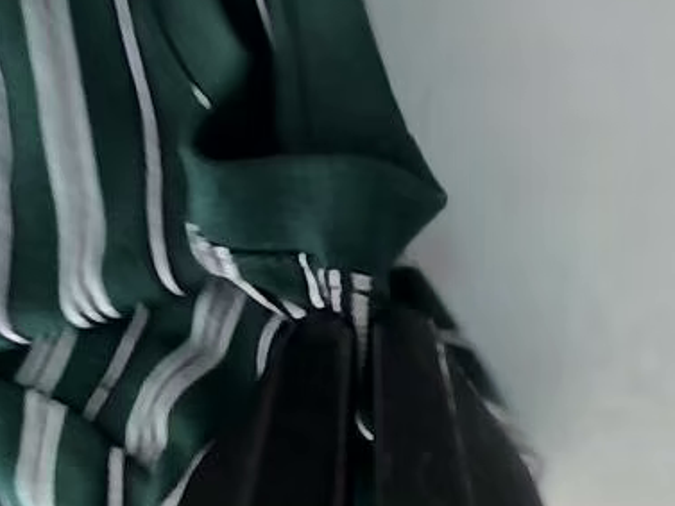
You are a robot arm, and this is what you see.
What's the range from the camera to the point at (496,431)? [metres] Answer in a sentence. The point at (496,431) has a depth from the camera of 0.064 m.
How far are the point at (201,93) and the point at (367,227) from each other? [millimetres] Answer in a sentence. A string stretched from the point at (201,93) to the point at (367,227) would measure 52 mm.
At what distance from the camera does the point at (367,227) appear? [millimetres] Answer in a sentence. From the viewpoint of this photo, the point at (367,227) is 101 mm away.
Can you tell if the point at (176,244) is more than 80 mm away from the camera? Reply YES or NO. YES.
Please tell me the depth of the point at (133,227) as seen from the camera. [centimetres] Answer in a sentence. The point at (133,227) lies at roughly 12.2 cm from the camera.
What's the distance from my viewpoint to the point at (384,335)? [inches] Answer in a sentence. From where the picture was taken, the point at (384,335) is about 3.1 in away.
